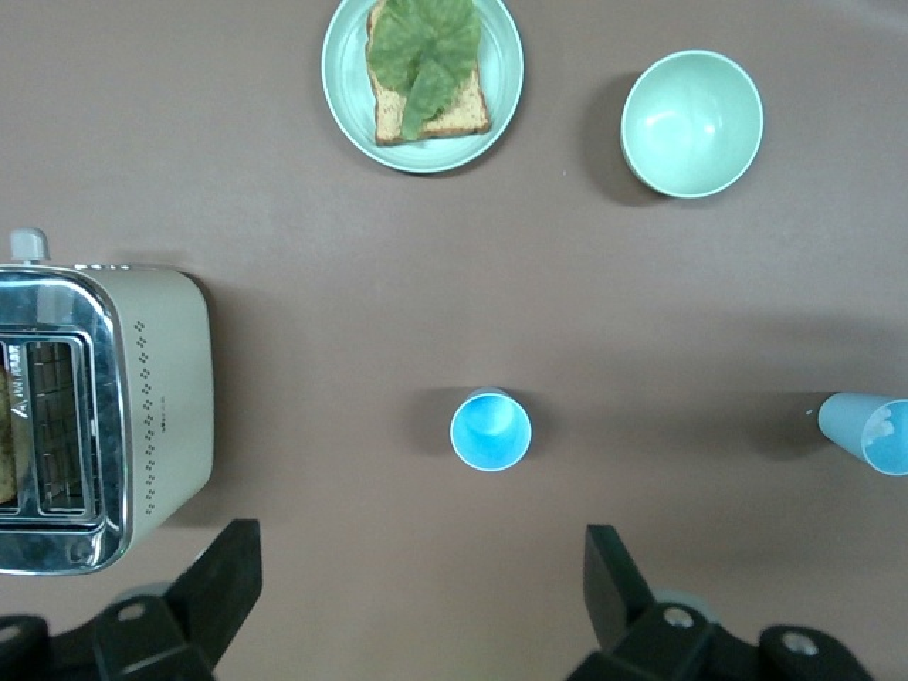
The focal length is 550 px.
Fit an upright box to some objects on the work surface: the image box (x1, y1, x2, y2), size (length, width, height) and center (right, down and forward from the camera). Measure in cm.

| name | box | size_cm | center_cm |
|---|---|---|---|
| mint green bowl | [620, 50, 763, 199] | [13.3, 12.9, 4.5] | [23.3, -21.3, 55.0] |
| blue cup | [450, 387, 532, 472] | [7.5, 7.1, 7.0] | [3.8, 9.2, 57.6] |

